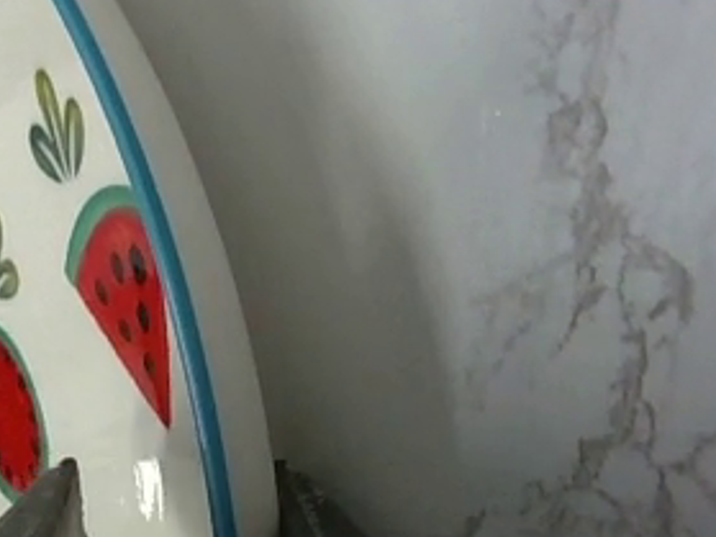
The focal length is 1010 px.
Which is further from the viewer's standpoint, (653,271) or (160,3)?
(160,3)

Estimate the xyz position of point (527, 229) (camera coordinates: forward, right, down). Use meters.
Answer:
(0.109, 0.017, -0.004)

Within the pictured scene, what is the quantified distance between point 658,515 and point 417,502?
0.113ft

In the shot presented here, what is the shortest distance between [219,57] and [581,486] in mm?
74

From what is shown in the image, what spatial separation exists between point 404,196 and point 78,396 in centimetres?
8.7

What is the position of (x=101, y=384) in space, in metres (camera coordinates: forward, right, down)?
(0.171, -0.045, 0.020)

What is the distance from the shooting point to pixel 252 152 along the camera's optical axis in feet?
0.457

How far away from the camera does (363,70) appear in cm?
12.1

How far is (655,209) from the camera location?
0.099 meters

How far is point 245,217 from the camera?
5.67 inches

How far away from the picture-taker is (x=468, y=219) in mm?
115

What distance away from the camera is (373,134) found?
12.2 cm

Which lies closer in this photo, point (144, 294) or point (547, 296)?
point (547, 296)

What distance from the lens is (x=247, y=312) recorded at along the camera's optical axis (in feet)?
0.487

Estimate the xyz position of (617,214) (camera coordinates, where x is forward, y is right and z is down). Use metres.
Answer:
(0.101, 0.024, -0.005)

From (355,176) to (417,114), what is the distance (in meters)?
0.013

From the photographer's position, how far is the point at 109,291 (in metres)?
0.161

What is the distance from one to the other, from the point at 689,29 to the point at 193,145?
0.077 m

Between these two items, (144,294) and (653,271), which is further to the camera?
(144,294)

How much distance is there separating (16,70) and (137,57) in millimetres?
50

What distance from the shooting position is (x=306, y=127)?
13.0cm
